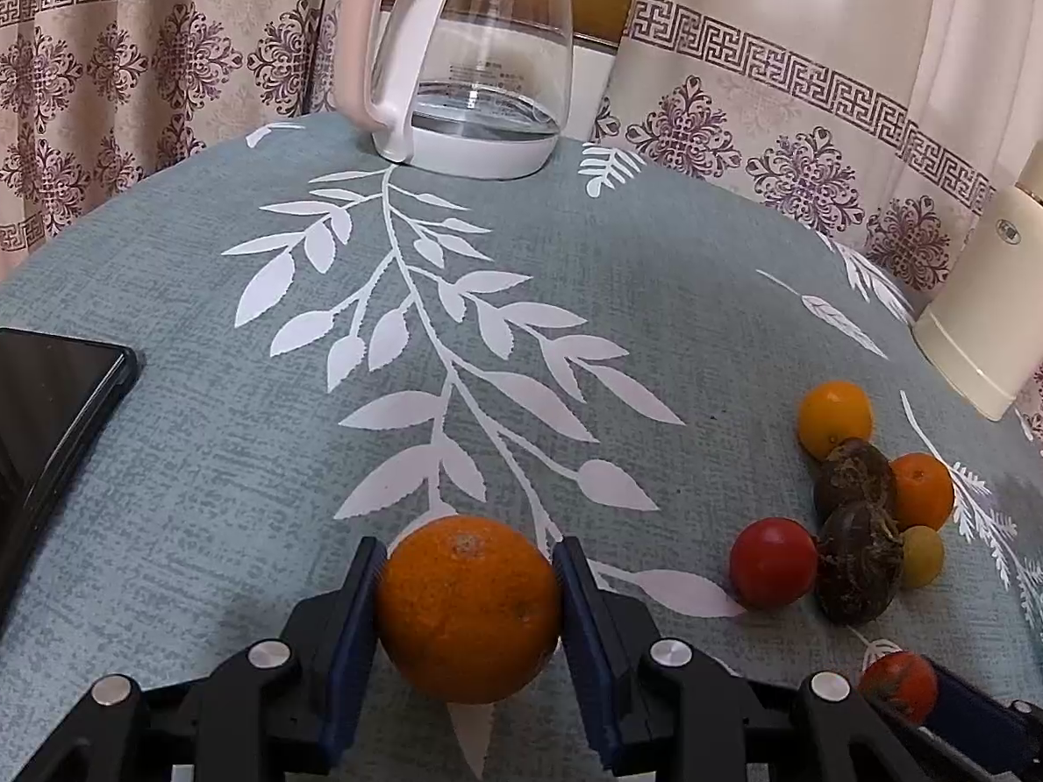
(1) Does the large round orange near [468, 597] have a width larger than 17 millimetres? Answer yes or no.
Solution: Yes
